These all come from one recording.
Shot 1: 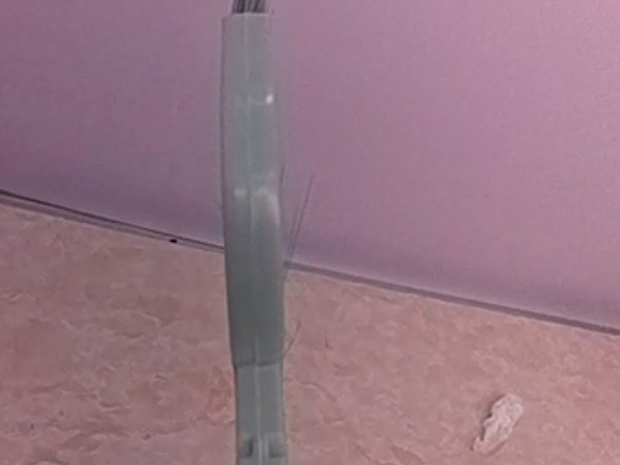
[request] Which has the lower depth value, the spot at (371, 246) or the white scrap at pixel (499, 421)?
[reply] the white scrap at pixel (499, 421)
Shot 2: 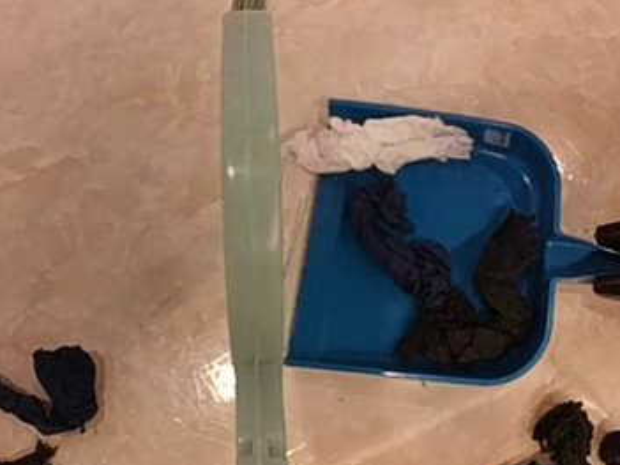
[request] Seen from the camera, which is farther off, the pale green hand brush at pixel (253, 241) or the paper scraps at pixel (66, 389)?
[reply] the paper scraps
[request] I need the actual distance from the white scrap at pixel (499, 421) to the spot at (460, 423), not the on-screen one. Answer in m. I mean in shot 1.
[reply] 0.034 metres
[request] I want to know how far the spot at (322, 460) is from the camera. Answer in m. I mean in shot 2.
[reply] 0.260 metres
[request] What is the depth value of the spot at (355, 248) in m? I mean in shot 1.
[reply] 0.618 metres
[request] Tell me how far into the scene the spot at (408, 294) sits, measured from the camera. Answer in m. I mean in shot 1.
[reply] 0.606 metres
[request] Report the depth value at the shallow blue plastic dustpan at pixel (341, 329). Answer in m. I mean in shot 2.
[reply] 0.273 metres
